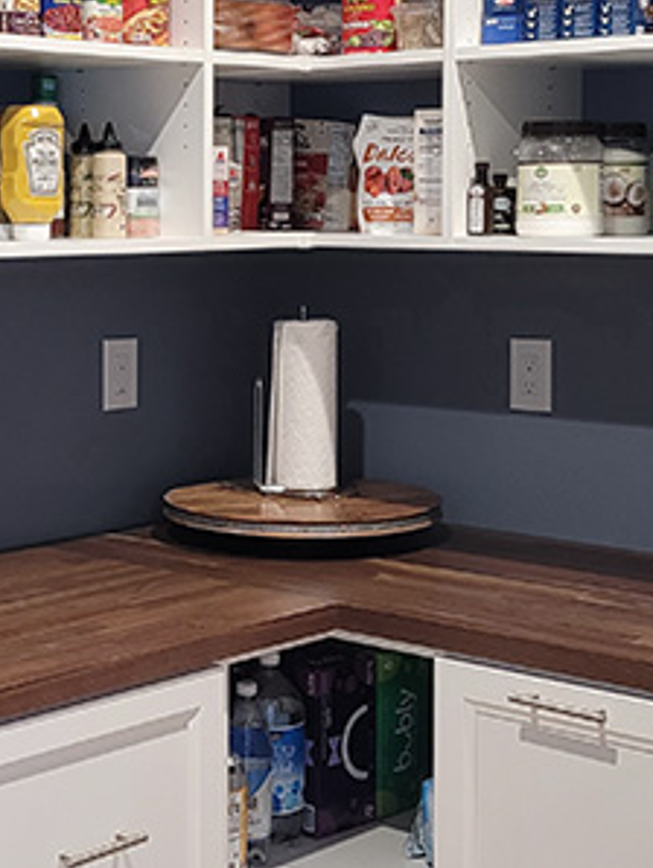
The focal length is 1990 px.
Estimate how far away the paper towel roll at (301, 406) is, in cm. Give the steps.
Edges: (302, 316), (301, 496)
True span: about 27.6 cm
Apparent span = sqrt((302 - 301)^2 + (496 - 316)^2) = 180 px
Distance = focal length * true span / apparent span = 1990 * 27.6 / 180 = 305.1 cm
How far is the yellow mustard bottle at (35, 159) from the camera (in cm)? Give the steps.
Edges: (41, 77), (38, 240)
True span: about 21.8 cm
Apparent span = sqrt((41 - 38)^2 + (240 - 77)^2) = 163 px
Distance = focal length * true span / apparent span = 1990 * 21.8 / 163 = 266.1 cm
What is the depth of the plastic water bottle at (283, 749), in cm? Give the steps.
Edges: (276, 655), (294, 838)
True span: about 26.6 cm
Apparent span = sqrt((294 - 276)^2 + (838 - 655)^2) = 184 px
Distance = focal length * true span / apparent span = 1990 * 26.6 / 184 = 287.7 cm
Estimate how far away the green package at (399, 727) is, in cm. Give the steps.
Edges: (402, 653), (401, 820)
True span: about 25.3 cm
Apparent span = sqrt((402 - 401)^2 + (820 - 653)^2) = 167 px
Distance = focal length * true span / apparent span = 1990 * 25.3 / 167 = 301.5 cm
